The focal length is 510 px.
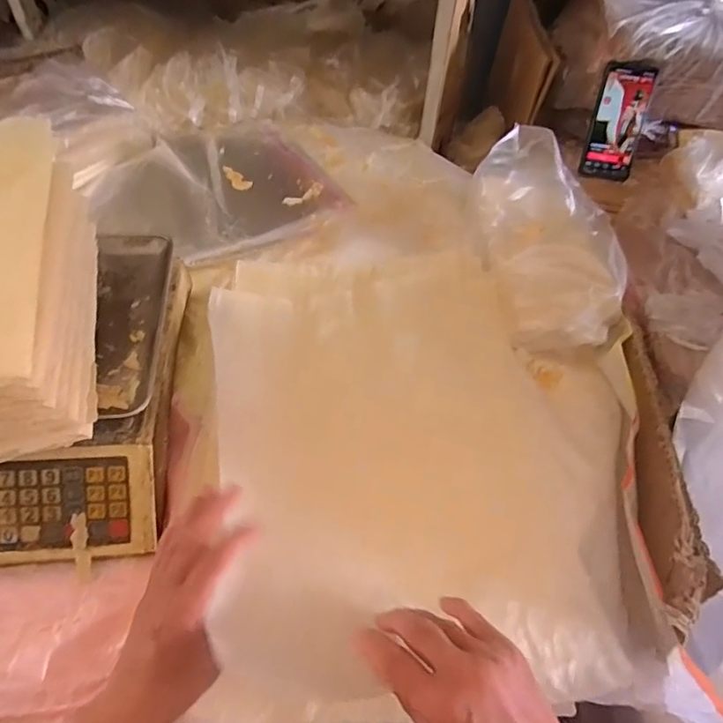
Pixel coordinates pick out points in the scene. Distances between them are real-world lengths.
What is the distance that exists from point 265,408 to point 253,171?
502mm

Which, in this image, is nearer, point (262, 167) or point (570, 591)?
point (570, 591)

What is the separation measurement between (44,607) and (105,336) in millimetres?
240

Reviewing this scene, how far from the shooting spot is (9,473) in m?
0.435

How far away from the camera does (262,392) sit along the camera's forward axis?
0.515m

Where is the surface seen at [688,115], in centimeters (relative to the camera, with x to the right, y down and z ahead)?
(52.0, -39.1, 81.8)

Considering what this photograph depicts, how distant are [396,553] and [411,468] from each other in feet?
0.277

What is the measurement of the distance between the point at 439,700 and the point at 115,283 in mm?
481

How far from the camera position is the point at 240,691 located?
402mm

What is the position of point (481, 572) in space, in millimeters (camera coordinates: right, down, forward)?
(103, 181, 440)

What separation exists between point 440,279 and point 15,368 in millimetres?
484

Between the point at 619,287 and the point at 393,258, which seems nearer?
the point at 619,287

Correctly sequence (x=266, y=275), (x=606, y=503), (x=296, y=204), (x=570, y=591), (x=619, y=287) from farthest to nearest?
1. (x=296, y=204)
2. (x=266, y=275)
3. (x=619, y=287)
4. (x=606, y=503)
5. (x=570, y=591)

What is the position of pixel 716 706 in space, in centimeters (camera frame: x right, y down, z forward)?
(27.1, 26.4, 39.2)

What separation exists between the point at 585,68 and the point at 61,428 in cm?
87.4

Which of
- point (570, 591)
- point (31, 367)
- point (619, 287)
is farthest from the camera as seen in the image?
point (619, 287)

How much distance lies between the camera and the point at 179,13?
1.329 metres

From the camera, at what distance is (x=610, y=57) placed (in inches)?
30.76

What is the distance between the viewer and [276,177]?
0.835 metres

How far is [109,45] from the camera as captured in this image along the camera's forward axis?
94.2 centimetres

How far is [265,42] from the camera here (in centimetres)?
102.7

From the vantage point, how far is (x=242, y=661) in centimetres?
40.8

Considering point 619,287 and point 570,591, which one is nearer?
point 570,591
